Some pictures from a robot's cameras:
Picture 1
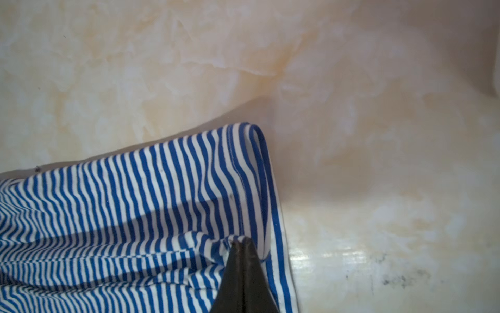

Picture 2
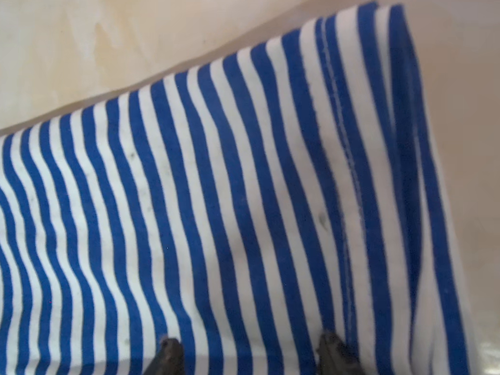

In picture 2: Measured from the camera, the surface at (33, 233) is 13 cm away.
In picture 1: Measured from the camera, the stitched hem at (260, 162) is 12 cm away.
